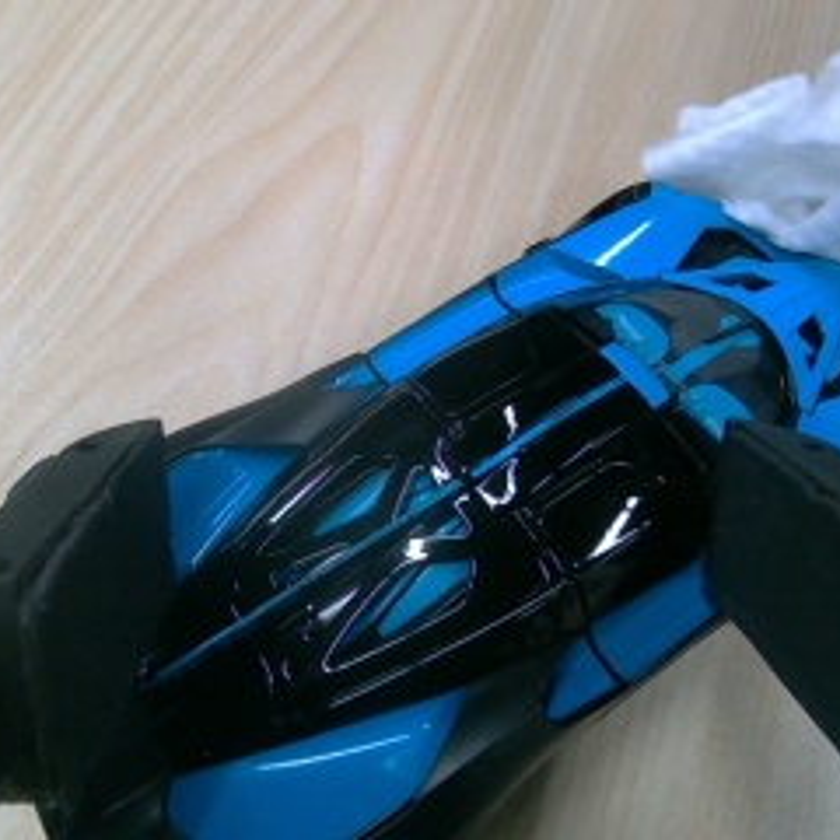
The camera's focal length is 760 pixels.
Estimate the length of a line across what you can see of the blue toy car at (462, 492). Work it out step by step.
Real size ≈ 6.1 cm
Edges: (383, 344), (584, 717)
Apparent size = √((584 - 383)² + (717 - 344)²) = 424 px
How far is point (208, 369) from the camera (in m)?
0.15
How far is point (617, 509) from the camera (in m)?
0.10
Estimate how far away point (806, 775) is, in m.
0.11
